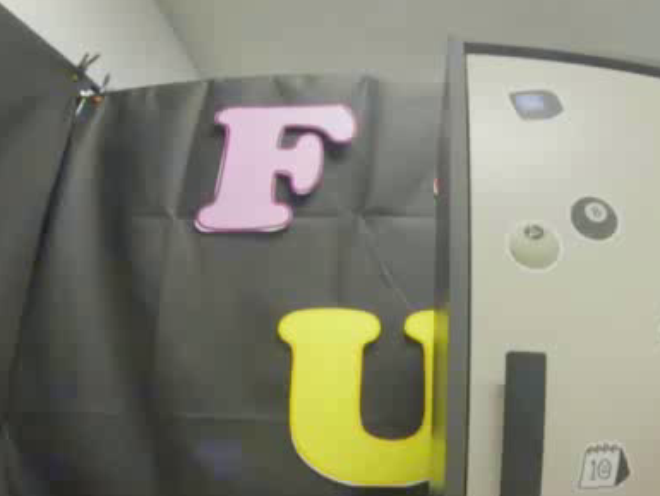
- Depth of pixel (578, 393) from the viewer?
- Measured from the camera, pixel (578, 393) is 37.0cm away.
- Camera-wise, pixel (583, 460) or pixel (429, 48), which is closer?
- Out of pixel (583, 460) and pixel (429, 48), closest to the camera is pixel (583, 460).
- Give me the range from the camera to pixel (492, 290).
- Along the camera's viewing axis, pixel (492, 290) is 41.2cm out.
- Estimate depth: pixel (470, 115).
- By my estimate, pixel (470, 115) is 49.0cm from the camera.
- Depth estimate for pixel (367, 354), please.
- Pixel (367, 354) has a depth from the camera of 87.2cm.
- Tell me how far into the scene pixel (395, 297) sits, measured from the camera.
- Pixel (395, 297) has a depth from the camera of 93.0cm.
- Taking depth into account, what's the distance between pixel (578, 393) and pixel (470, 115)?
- The distance separating pixel (578, 393) and pixel (470, 115) is roughly 29.7cm.
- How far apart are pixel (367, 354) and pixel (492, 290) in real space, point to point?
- The direct distance between pixel (367, 354) and pixel (492, 290) works out to 49.2cm.
